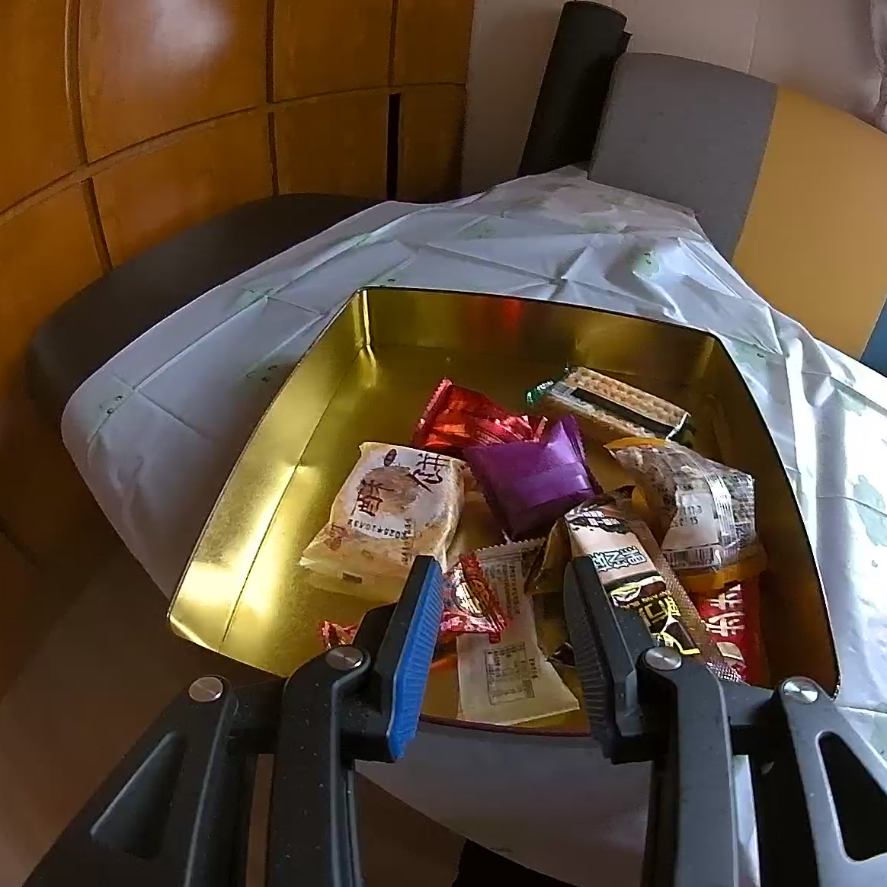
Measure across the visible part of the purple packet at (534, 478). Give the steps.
Physical size ≈ 5.4 cm
Endpoints: (484, 495), (584, 462)
Apparent size = √((584 - 484)² + (495 - 462)²) = 105 px
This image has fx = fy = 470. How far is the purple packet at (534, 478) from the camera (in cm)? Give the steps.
Distance from the camera = focal length × physical size / apparent size = 470 × 5.4 / 105 = 24.2 cm
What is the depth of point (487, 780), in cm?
16.5
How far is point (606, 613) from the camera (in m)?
0.089
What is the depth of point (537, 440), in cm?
24.6
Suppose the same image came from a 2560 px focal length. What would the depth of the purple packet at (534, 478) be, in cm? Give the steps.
Distance from the camera = focal length × physical size / apparent size = 2560 × 5.4 / 105 = 131.7 cm
